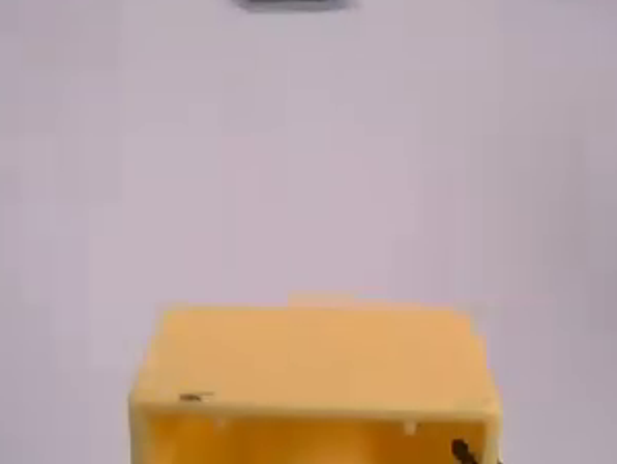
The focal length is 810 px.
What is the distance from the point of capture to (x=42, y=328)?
304mm

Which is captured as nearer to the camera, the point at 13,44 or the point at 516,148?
the point at 13,44

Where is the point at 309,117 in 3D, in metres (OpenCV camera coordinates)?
(0.000, -0.054, 0.381)

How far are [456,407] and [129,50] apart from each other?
326 mm

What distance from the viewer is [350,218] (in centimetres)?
36.5

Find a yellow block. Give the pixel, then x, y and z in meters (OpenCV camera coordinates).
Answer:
[311,353], at (0.000, 0.011, 0.075)

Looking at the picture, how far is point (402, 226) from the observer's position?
14.62 inches

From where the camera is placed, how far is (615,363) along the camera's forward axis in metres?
0.376

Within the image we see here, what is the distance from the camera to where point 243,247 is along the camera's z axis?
0.343m

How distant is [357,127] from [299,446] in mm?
322

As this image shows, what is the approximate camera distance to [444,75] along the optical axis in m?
0.417

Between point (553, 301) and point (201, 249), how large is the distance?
0.167 metres

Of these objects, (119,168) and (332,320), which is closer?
(332,320)

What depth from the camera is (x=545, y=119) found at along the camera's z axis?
0.426m

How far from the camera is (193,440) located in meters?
0.073

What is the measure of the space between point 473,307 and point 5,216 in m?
0.203

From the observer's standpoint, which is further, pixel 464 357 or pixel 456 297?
pixel 456 297

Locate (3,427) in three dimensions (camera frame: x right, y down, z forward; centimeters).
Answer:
(-10.8, 6.9, 28.6)
